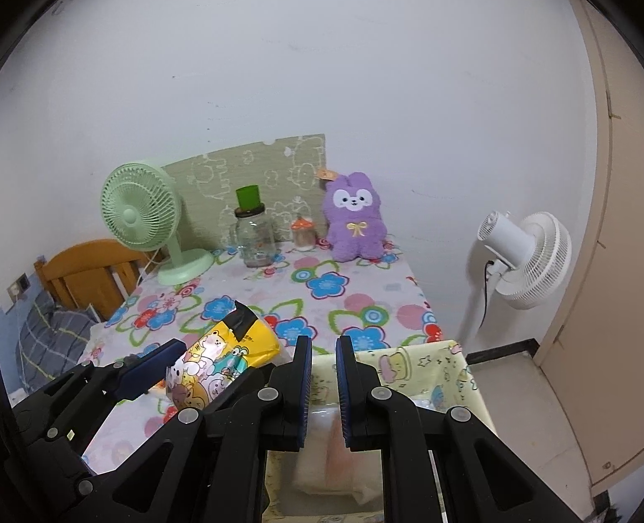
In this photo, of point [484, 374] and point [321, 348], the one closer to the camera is point [321, 348].
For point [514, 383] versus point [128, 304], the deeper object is point [514, 383].
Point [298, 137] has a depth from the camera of 59cm.
